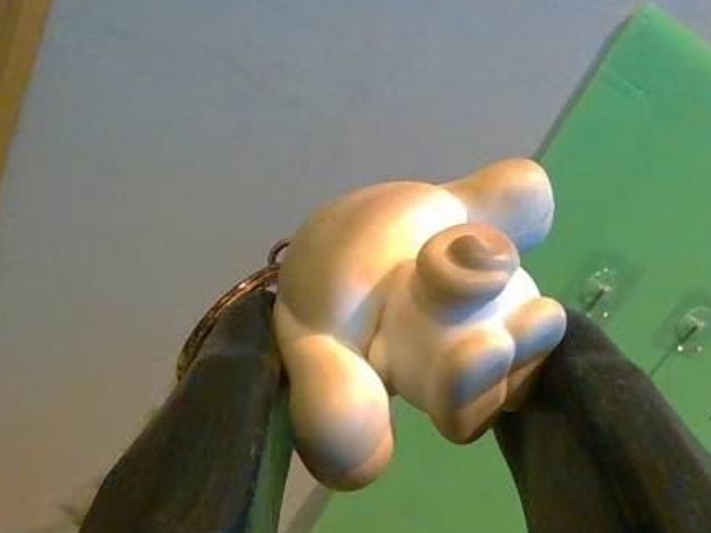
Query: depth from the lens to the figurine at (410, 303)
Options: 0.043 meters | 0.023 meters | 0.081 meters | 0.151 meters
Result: 0.081 meters
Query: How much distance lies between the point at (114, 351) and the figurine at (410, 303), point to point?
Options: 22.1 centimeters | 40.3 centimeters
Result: 40.3 centimeters
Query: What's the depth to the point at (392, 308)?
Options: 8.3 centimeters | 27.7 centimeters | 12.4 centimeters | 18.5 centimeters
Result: 8.3 centimeters
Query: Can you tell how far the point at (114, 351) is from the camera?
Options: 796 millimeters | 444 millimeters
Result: 444 millimeters
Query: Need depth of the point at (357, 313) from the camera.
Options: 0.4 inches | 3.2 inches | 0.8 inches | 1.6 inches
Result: 3.2 inches
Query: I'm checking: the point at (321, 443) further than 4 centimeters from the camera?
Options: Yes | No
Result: Yes
